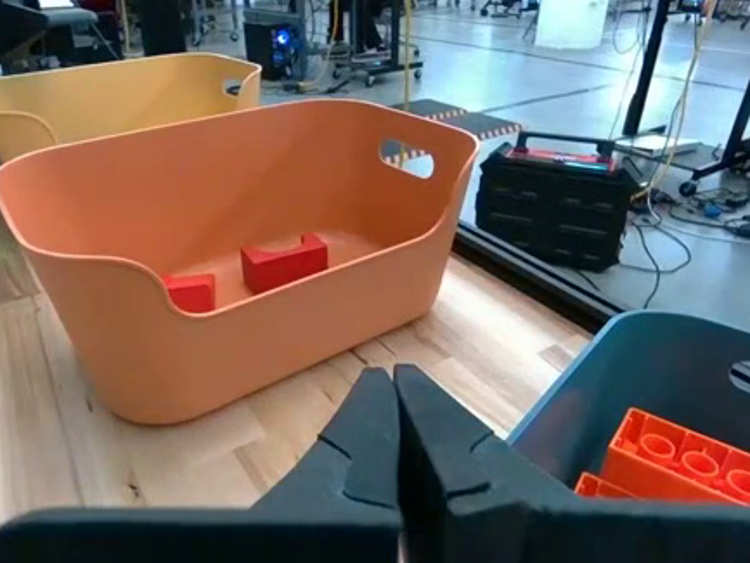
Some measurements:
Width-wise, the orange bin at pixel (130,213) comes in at 0.234 metres.
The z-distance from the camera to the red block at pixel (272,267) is 0.418 metres.
